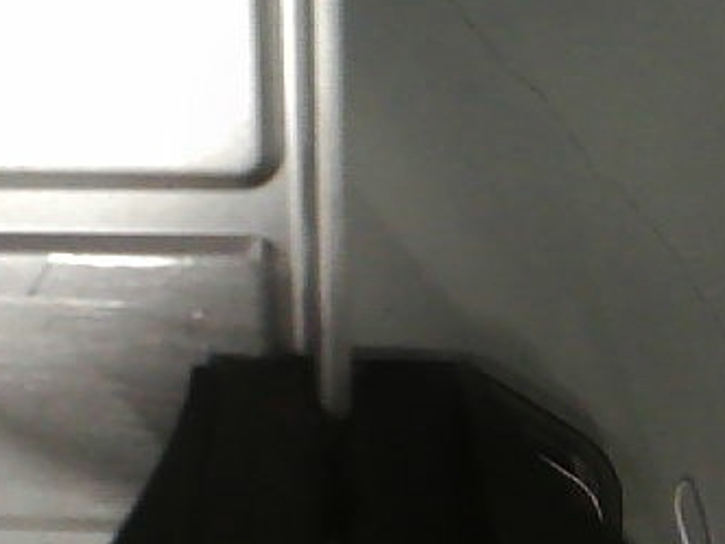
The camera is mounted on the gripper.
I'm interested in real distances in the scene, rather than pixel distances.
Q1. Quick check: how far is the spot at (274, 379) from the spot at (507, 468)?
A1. 26 mm

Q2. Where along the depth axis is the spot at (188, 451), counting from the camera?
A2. 96 mm

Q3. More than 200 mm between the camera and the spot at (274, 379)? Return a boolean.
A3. false

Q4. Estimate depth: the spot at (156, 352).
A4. 132 mm

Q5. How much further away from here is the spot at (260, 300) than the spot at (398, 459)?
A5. 26 mm

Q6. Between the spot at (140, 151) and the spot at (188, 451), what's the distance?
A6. 38 mm

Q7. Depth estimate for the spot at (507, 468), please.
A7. 92 mm

